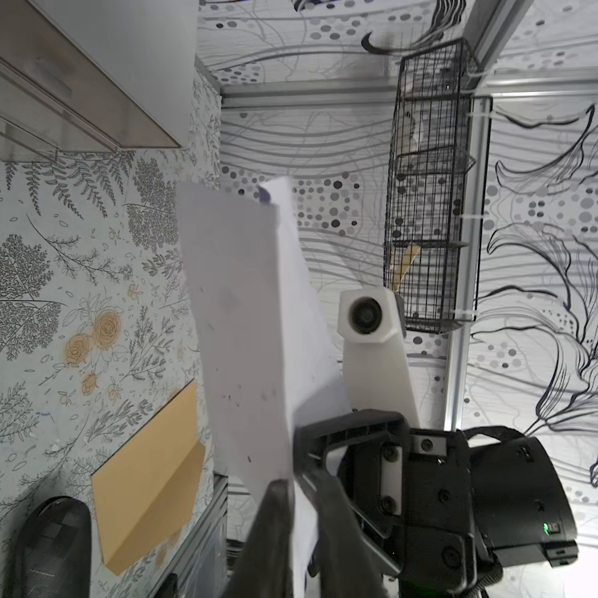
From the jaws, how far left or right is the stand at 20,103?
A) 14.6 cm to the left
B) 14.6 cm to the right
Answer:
A
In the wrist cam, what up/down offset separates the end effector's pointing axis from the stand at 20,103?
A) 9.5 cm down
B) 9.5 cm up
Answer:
B
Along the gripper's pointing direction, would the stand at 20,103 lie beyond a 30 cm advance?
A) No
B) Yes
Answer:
A
